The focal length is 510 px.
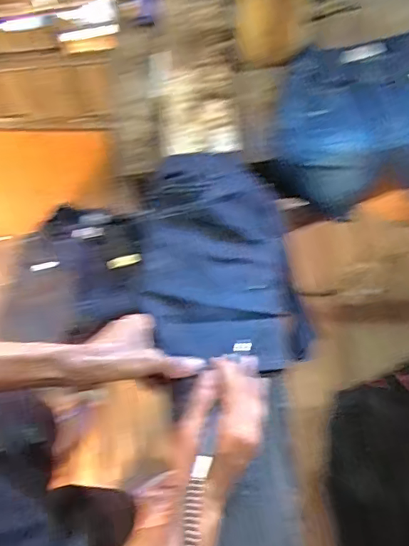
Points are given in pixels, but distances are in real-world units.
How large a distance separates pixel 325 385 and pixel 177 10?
40.57 inches

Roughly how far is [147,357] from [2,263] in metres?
1.288

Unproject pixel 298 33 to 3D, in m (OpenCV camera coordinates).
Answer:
(0.146, -0.373, 0.784)

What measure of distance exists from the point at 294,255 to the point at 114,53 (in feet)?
3.043

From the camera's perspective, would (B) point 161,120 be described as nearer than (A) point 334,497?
Yes

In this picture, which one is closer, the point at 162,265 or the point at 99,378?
the point at 99,378

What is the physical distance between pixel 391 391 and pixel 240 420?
91.7 centimetres

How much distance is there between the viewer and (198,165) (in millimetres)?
705

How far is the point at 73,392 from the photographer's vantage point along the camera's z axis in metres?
1.529

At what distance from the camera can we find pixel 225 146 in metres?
0.741

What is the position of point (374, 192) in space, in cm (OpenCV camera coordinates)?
(28.6, -13.5, 84.5)

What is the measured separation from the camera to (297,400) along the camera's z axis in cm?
141.8

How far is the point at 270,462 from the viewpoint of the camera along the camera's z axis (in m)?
0.589

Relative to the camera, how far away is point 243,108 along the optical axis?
77.1 cm

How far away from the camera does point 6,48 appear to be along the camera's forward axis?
1521 mm

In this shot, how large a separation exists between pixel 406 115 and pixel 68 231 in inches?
38.66

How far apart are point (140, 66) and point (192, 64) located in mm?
98

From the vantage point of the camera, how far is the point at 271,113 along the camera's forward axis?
2.535ft

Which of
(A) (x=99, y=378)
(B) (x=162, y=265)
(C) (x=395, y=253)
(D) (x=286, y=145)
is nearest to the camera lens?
(A) (x=99, y=378)

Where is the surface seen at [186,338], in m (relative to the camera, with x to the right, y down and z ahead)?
(-0.022, 0.081, 0.633)

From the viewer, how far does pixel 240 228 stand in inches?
26.76

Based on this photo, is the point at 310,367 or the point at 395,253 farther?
the point at 395,253

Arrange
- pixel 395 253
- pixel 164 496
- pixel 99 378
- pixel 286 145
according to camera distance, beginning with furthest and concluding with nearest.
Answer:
pixel 395 253
pixel 164 496
pixel 286 145
pixel 99 378
